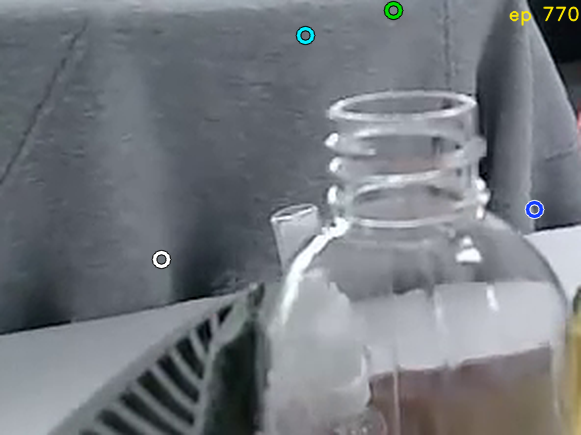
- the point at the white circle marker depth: 54.1cm.
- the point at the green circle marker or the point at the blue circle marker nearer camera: The point at the green circle marker.
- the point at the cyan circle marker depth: 50.0cm.
